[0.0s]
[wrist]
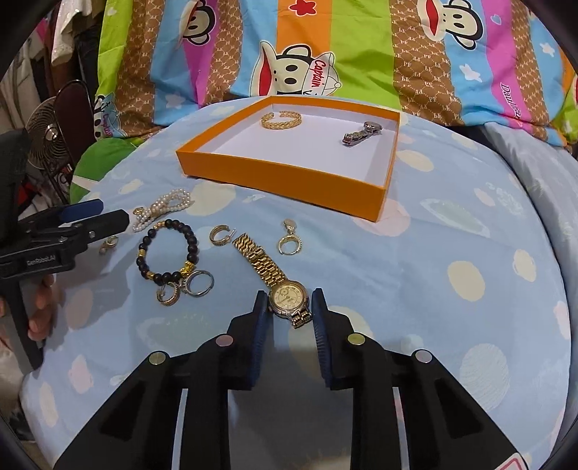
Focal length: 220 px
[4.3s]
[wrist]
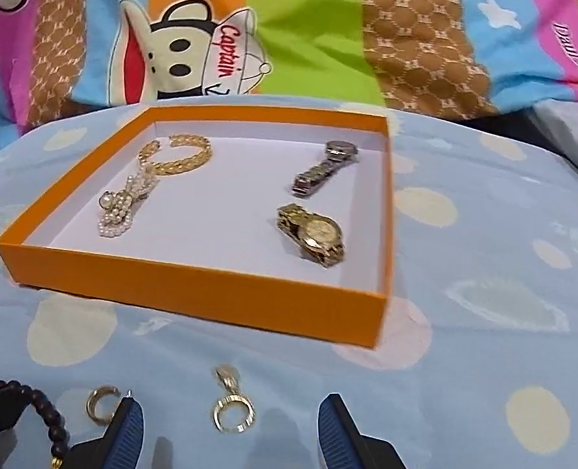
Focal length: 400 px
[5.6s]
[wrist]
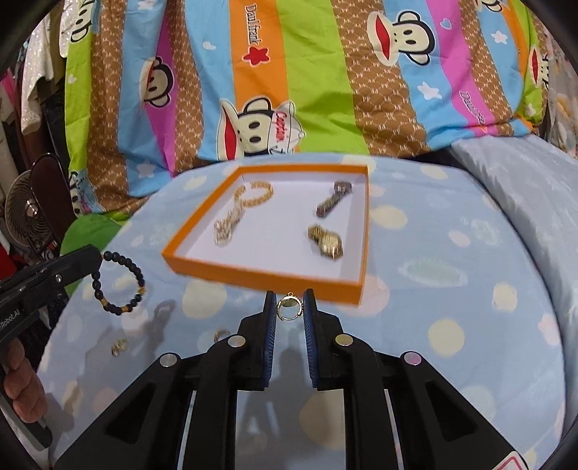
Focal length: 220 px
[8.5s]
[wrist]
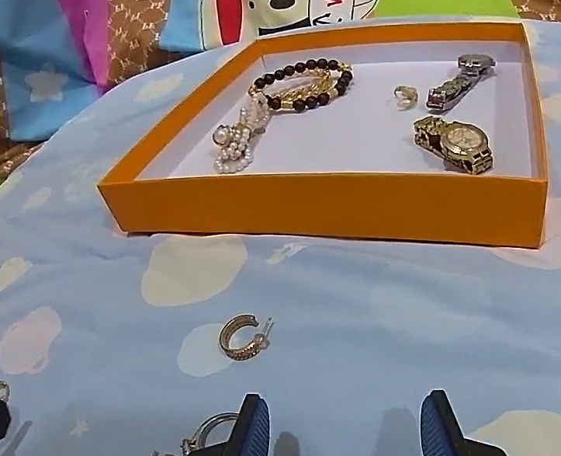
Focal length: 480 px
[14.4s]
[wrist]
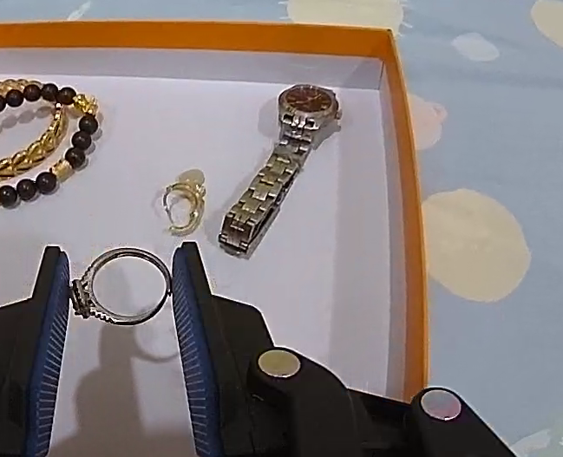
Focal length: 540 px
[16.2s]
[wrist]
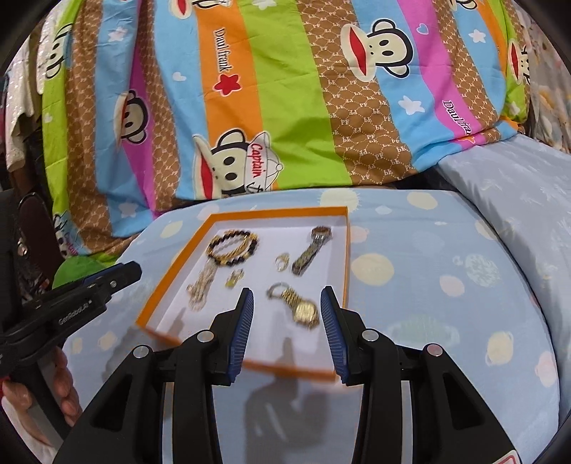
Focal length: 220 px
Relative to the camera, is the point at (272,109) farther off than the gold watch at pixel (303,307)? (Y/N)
Y
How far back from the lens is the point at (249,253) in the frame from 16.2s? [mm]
285
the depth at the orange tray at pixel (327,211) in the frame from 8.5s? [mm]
193
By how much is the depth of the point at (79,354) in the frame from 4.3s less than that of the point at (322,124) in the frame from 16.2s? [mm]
258
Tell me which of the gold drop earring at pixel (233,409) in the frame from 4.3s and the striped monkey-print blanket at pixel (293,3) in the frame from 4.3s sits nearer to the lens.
gold drop earring
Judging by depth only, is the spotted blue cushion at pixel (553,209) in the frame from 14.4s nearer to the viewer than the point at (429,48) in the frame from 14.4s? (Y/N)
Y
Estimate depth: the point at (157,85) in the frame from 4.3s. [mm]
481
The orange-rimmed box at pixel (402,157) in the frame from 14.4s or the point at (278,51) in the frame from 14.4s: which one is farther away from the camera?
point at (278,51) in the frame from 14.4s
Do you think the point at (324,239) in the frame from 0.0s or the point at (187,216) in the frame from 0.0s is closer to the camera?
point at (324,239) in the frame from 0.0s
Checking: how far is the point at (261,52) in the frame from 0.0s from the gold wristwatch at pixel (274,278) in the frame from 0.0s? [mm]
557
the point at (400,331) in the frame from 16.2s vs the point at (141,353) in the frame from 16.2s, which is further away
point at (400,331) in the frame from 16.2s
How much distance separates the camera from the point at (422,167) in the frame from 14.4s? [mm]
204
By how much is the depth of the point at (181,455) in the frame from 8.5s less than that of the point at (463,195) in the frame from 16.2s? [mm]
147
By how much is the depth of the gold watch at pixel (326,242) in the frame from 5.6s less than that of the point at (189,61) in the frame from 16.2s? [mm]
169
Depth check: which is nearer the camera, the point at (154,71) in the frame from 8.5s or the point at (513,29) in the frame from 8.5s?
point at (513,29) in the frame from 8.5s
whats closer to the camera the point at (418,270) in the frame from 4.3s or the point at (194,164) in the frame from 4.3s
point at (418,270) in the frame from 4.3s
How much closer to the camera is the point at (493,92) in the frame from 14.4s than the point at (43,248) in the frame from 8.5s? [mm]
50
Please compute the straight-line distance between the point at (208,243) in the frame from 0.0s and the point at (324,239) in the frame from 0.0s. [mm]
85
